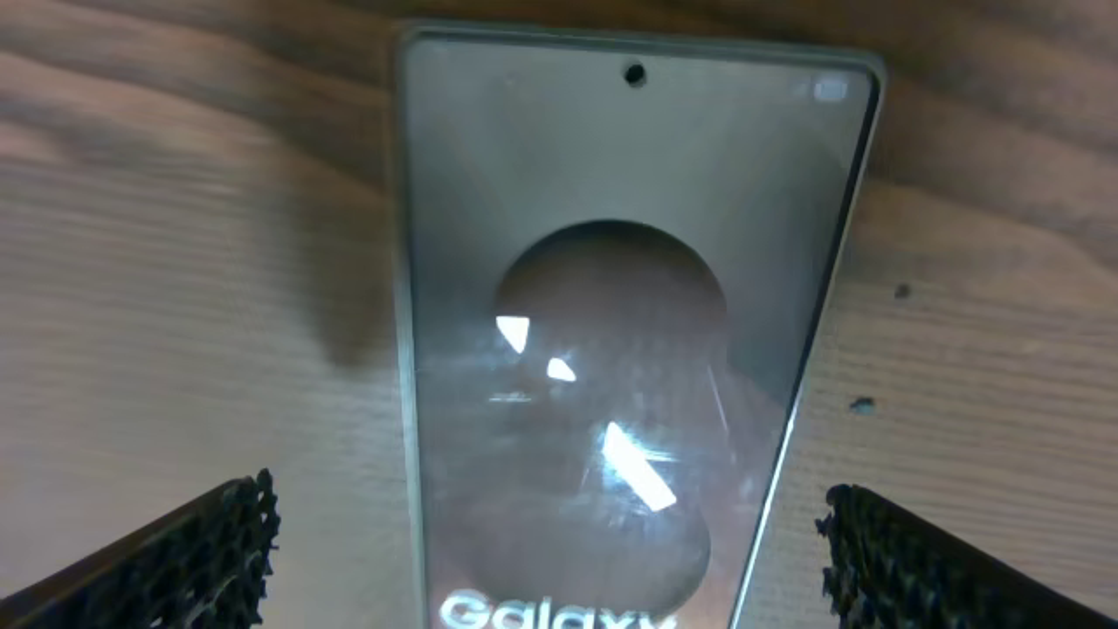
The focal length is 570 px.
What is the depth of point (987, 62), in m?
0.094
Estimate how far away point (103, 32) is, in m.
0.094
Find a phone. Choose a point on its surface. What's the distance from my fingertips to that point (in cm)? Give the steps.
Where the fingertips would meet: at (557, 516), depth ≈ 9.5 cm
Phone: at (631, 175), depth ≈ 10.3 cm
Ahead = object depth - fingertip depth = 10.3 - 9.5 = 0.8 cm
Right of the fingertips ≈ 1.3 cm
Down from the fingertips ≈ -5.9 cm
Distance = sqrt(ahead^2 + right^2 + down^2) = sqrt(0.8^2 + 1.3^2 + (-5.9)^2) = 6.1 cm
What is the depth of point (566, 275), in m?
0.111
